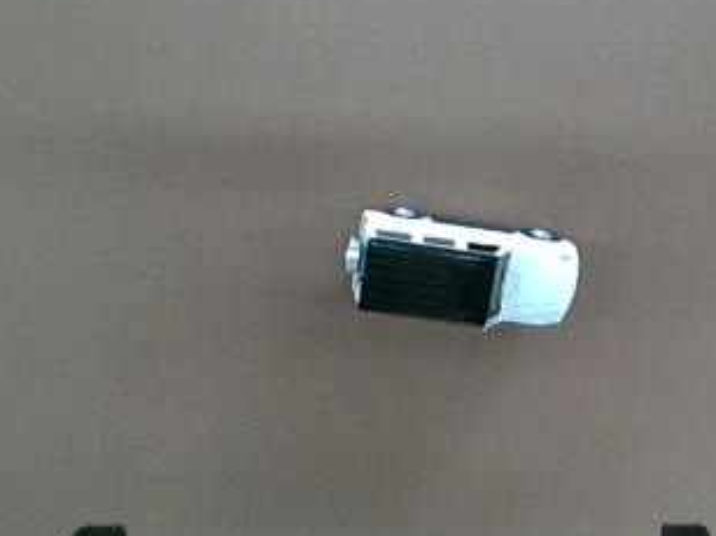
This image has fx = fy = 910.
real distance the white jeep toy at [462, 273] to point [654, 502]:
217mm
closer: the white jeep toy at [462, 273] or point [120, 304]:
the white jeep toy at [462, 273]
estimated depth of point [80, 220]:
538mm
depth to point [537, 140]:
502mm
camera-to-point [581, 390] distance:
550mm
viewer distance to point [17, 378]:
574mm
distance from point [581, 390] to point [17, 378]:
342mm
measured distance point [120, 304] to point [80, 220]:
55mm
